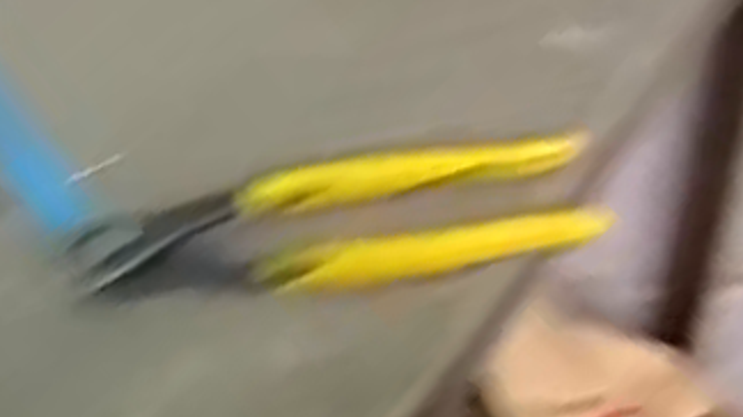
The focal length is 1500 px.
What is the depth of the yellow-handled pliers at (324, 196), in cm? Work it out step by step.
Opposite edges: (66, 244), (585, 151)
Physical span parallel to the image plane ~ 16.9 cm
Span in the image = sqrt((585 - 66)**2 + (244 - 151)**2) = 527 px
Distance from the camera = focal length * physical span / span in the image = 1500 * 16.9 / 527 = 48.1 cm
